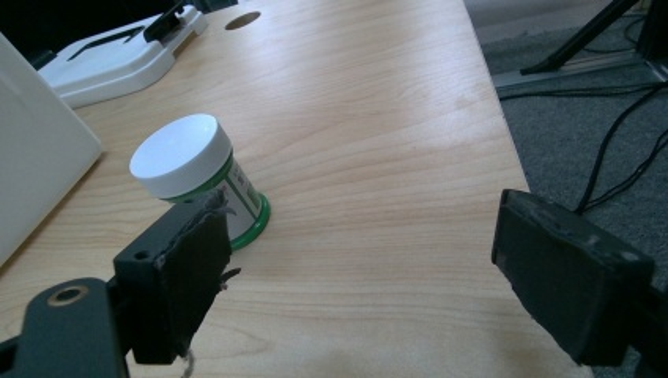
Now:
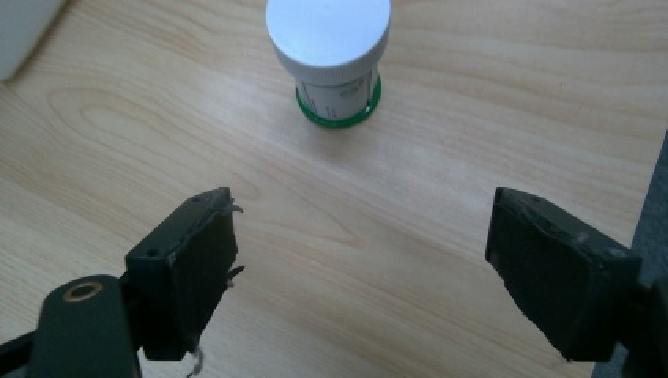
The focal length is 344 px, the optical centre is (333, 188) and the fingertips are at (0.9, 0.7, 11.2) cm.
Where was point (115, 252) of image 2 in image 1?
out of view
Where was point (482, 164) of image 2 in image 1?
[372, 225]
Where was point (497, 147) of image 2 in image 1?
[380, 208]
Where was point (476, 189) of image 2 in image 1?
[375, 247]
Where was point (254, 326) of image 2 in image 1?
out of view
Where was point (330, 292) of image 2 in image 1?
out of view
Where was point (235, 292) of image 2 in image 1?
out of view
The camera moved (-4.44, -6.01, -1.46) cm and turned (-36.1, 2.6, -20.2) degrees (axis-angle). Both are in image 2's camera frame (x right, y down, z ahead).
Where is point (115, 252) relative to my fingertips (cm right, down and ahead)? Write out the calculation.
Match in image 1: out of view, so can't triangulate
Depth ≈ 15.5 cm
Right of the camera = (x - centre x) × depth / focal length = (115 - 333) × 15.5 / 344 = -9.8 cm
Down from the camera = (y - centre y) × depth / focal length = (252 - 188) × 15.5 / 344 = 2.9 cm
Offset = (right, down, depth) - fingertips = (-9.8, 2.9, 15.5) - (0.9, 0.7, 11.2) = (-10.7, 2.2, 4.3) cm
Between the fingers? no
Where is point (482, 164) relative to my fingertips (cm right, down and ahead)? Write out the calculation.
Match in image 1: (372, 225)
Lens distortion: small
Without the rotation = (372, 225) rotated by (36.1, -2.6, 20.2) degrees = (385, 6)
Disparity in y = 6 - 164 = -158 px
Pixels from centre = 6 - 188 = -182 px
Depth = (focal length × move down - pixels from centre × move ahead) / disparity = (344 × (-6.01) - (-182) × (-1.46)) / (-158) = (-2067.44 - 265.72) / (-158) = -2333.16 / (-158) = 14.8 cm
Right of the camera = (x - centre x) × depth / focal length = (482 - 333) × 14.8 / 344 = 6.4 cm
Down from the camera = (y - centre y) × depth / focal length = (164 - 188) × 14.8 / 344 = -1.0 cm
Offset = (right, down, depth) - fingertips = (6.4, -1.0, 14.8) - (0.9, 0.7, 11.2) = (5.5, -1.7, 3.6) cm
Between the fingers? no
